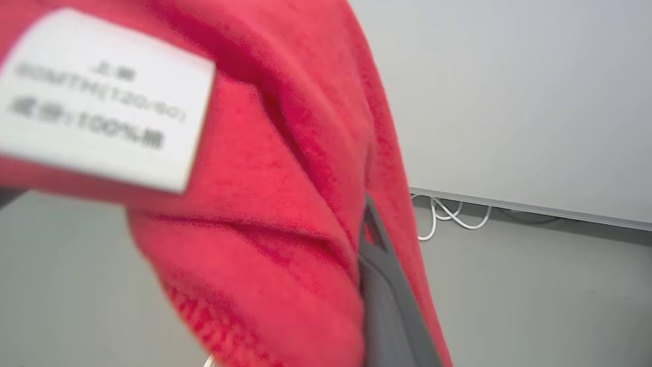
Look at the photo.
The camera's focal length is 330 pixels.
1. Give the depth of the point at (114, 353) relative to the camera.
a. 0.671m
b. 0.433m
a
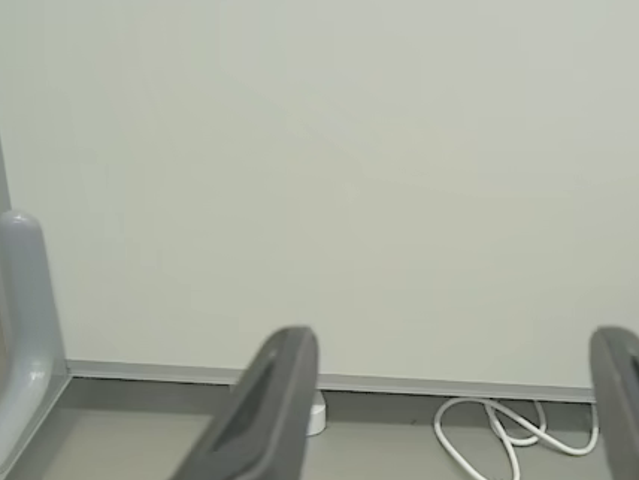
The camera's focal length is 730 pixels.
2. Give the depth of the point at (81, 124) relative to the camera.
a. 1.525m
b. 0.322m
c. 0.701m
c
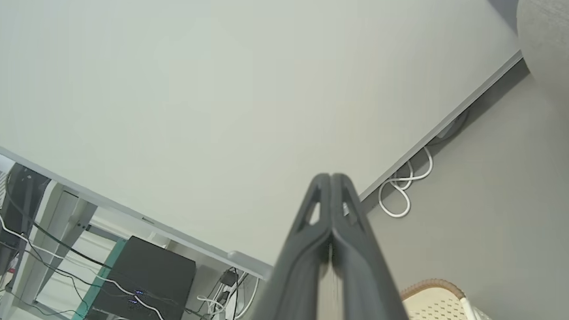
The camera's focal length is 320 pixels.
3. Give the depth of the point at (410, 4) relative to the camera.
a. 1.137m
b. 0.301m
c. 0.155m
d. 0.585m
d
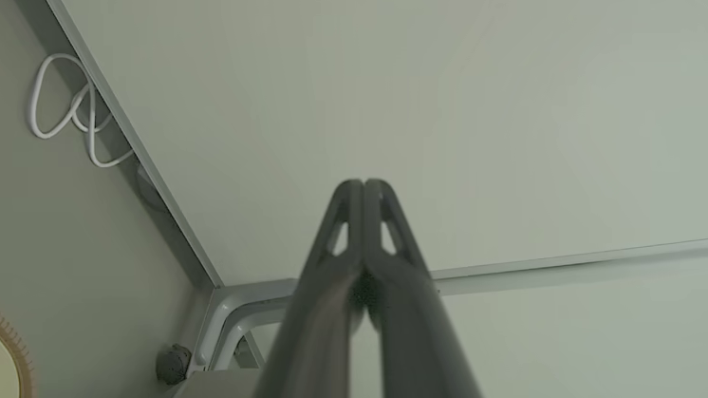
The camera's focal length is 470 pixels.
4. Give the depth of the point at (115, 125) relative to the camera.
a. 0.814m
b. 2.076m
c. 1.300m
a
